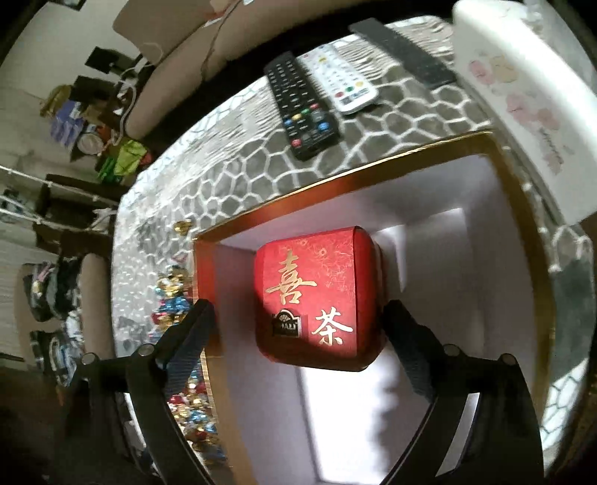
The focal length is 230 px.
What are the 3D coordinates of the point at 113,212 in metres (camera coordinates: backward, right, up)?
(-1.024, -1.068, 0.163)

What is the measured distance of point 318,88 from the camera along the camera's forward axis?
20.5cm

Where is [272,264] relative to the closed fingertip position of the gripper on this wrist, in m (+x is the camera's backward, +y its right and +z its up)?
(-0.004, -0.015, 0.023)

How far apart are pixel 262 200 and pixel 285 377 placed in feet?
0.55

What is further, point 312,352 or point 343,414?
point 343,414

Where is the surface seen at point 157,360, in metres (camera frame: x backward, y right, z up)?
(-0.064, -0.050, -0.043)

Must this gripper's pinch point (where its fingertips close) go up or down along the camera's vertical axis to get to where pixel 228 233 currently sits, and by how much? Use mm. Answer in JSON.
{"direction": "up", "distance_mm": 41}

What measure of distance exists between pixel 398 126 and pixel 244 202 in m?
0.17

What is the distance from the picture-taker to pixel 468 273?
12.5 centimetres

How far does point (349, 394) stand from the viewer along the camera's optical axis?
0.495ft

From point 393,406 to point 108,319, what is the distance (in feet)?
3.58

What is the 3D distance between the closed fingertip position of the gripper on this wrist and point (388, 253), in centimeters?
7.6

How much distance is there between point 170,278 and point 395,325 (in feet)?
0.88

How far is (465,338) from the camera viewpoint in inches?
4.61

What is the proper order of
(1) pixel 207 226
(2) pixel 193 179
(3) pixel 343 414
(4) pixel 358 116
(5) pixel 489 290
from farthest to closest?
(2) pixel 193 179 → (1) pixel 207 226 → (4) pixel 358 116 → (3) pixel 343 414 → (5) pixel 489 290

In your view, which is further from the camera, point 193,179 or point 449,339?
point 193,179

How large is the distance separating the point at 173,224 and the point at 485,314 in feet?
1.26

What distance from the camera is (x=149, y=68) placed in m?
0.85

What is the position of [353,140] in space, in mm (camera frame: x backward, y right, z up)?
(-188, 51, 89)

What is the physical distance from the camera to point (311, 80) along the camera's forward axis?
210 mm

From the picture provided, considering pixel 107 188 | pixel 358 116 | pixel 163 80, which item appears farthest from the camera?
pixel 107 188

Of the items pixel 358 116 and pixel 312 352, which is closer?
pixel 312 352

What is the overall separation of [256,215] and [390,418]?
0.18m

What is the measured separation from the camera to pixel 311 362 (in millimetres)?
109

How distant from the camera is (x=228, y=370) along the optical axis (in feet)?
0.38

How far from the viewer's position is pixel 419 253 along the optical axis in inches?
5.74

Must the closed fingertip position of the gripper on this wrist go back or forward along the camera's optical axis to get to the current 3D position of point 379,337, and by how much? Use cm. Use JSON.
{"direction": "back", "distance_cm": 2.0}
